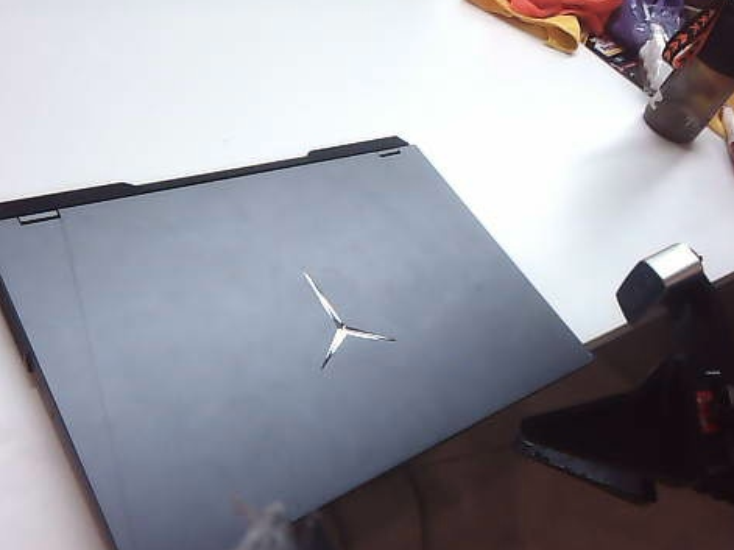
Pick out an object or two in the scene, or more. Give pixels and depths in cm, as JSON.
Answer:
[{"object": "small three-pointed emblem", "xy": [337, 324], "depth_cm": 48.1}, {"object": "lid", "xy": [301, 348], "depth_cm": 45.9}]

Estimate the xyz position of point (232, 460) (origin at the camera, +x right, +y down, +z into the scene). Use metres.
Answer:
(-0.074, 0.103, 0.395)

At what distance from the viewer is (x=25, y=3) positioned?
621mm

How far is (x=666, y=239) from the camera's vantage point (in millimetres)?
726

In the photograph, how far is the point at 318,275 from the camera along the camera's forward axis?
50.5 cm

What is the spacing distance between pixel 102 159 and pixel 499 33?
1.905 ft

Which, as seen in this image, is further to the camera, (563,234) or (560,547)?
(560,547)

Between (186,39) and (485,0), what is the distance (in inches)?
17.95

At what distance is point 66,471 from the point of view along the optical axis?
377mm

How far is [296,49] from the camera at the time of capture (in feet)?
2.377

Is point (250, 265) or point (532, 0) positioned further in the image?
point (532, 0)

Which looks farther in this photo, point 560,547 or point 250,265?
point 560,547

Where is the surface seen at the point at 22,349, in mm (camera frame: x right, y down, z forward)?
(-196, 43, 405)

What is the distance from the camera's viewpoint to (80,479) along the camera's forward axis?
376 mm

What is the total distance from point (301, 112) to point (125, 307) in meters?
0.295

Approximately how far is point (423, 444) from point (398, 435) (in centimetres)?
1.7

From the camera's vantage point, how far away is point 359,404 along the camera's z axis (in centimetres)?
44.7

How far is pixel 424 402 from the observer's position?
0.466 meters
